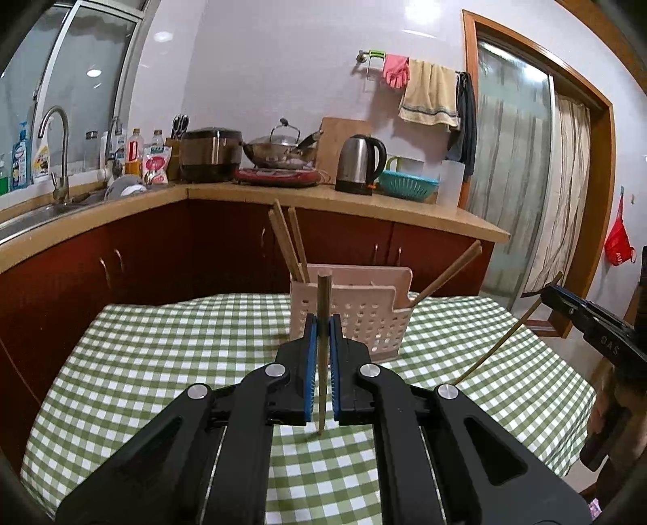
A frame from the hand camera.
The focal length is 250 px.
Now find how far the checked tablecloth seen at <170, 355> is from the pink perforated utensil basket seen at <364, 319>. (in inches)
12.2
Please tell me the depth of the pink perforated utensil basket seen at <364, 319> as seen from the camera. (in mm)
333
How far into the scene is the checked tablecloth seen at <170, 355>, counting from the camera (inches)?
12.7
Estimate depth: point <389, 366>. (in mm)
370
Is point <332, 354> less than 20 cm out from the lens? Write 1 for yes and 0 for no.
1
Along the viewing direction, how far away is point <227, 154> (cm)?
91.4
